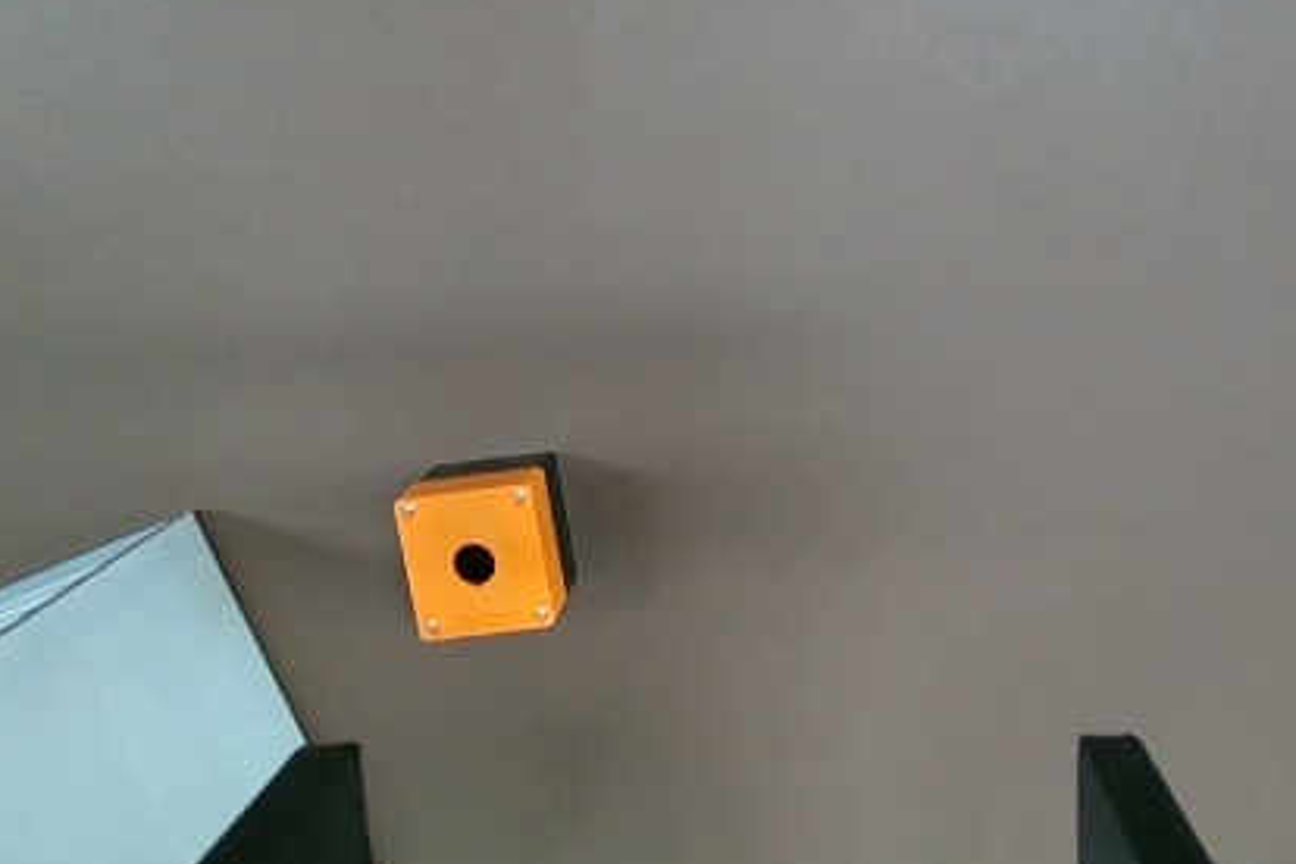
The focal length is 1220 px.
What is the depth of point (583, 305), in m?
0.658
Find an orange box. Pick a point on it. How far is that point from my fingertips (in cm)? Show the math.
Where the fingertips would meet: at (723, 756), depth ≈ 16.4 cm
Orange box: at (486, 543), depth ≈ 61.6 cm
Ahead = object depth - fingertip depth = 61.6 - 16.4 = 45.2 cm
Right of the fingertips ≈ -15.0 cm
Down from the fingertips ≈ 5.7 cm
Total distance = √(ahead² + right² + down²) = √(45.2² + (-15.0)² + 5.7²) = 48.0 cm
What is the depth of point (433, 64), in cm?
63.8
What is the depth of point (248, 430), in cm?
67.4
